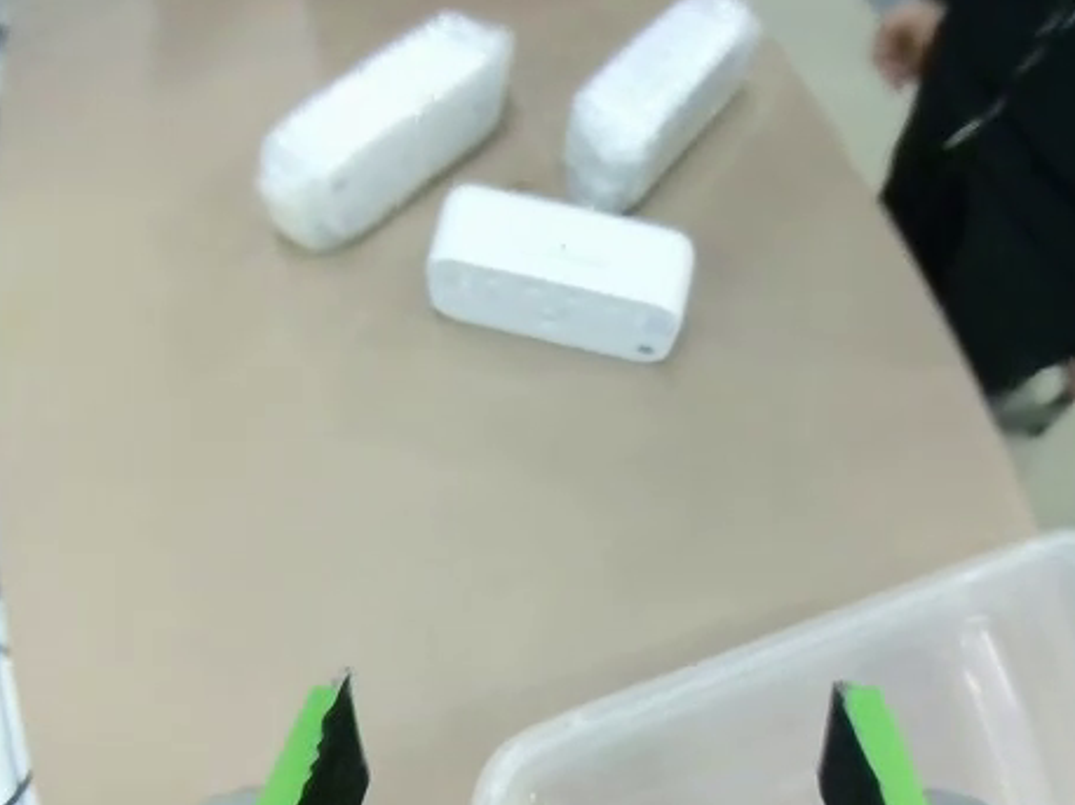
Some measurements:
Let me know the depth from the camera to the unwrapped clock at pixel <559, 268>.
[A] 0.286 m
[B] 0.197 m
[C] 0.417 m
C

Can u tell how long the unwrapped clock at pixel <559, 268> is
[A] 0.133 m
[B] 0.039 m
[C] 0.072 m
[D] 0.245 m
A

